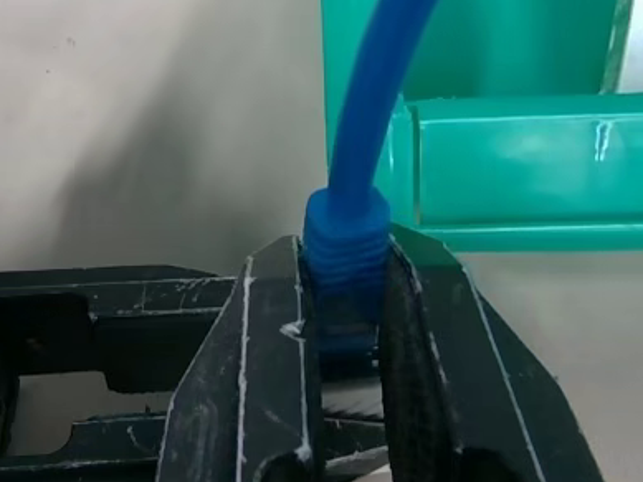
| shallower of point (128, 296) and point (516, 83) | point (128, 296) |
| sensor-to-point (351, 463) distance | 10.1 cm |
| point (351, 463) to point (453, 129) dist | 5.4 cm |
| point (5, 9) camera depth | 17.6 cm |
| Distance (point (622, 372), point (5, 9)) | 17.8 cm |
